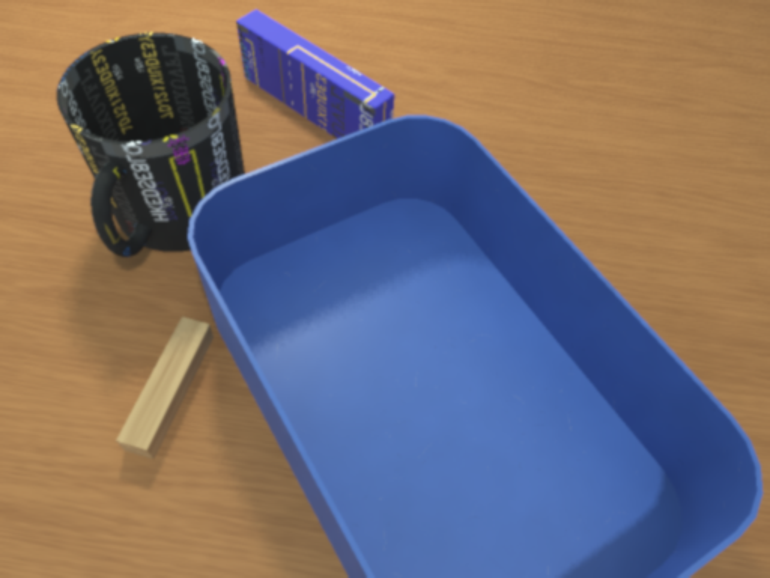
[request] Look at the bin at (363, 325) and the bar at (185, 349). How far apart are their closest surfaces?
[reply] 0.4 cm
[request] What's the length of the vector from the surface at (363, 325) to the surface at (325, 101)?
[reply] 17.1 cm
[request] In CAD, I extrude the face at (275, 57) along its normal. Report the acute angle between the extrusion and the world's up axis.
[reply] 90 degrees
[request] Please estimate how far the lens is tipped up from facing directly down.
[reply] 33 degrees
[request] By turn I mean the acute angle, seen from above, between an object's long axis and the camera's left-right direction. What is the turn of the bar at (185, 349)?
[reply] 74 degrees
